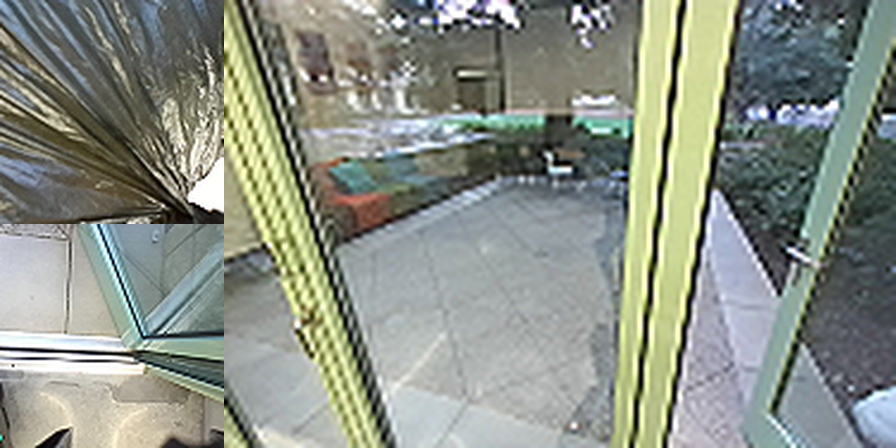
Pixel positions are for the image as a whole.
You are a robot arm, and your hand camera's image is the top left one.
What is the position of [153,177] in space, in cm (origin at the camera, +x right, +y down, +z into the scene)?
(2.5, 4.0, 12.8)

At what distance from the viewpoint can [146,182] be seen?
12.8cm

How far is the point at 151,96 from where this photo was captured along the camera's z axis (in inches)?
5.19

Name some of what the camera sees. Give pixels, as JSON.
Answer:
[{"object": "trash bag", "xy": [115, 89]}]

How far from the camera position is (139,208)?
0.13 metres

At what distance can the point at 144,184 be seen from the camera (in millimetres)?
128

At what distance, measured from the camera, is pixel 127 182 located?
0.13 metres

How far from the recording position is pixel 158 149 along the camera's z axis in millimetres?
132

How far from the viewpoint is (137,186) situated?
12.8 cm

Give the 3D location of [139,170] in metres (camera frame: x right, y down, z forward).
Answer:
(0.016, 0.035, 0.128)

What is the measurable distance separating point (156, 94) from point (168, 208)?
69 millimetres

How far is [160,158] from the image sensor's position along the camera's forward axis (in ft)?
0.43
